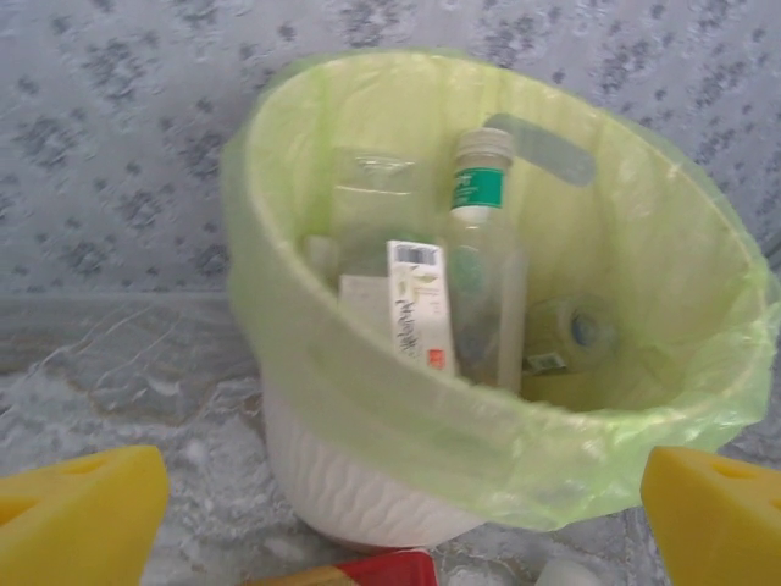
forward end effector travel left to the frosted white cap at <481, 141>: 27.3 cm
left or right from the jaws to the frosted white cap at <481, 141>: right
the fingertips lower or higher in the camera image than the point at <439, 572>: higher
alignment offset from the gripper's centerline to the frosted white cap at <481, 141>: right: 5.4 cm, up: 2.5 cm
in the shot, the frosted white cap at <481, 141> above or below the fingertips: above
